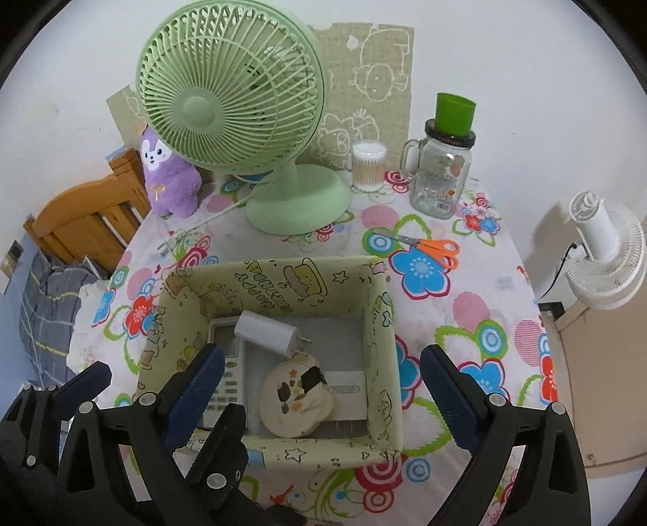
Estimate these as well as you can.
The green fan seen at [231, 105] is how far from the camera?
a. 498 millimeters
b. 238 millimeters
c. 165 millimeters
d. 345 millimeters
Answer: c
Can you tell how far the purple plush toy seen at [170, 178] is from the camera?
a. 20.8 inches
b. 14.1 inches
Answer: b
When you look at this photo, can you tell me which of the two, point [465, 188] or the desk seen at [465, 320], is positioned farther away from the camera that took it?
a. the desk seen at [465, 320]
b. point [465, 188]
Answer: b
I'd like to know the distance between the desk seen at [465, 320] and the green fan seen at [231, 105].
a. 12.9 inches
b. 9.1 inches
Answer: a
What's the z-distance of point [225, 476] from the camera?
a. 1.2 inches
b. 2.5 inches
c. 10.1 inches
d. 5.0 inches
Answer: b
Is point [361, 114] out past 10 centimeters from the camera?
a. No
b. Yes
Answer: b
